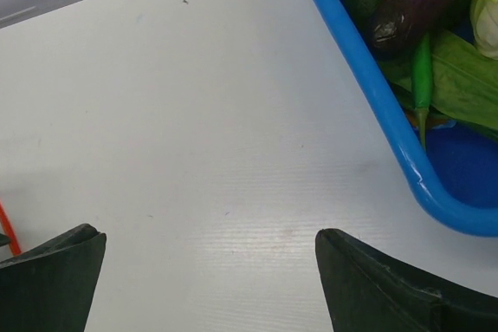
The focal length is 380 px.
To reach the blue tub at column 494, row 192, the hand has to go right.
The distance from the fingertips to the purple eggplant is 26.4 centimeters.
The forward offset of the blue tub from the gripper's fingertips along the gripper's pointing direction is 12.7 centimeters.
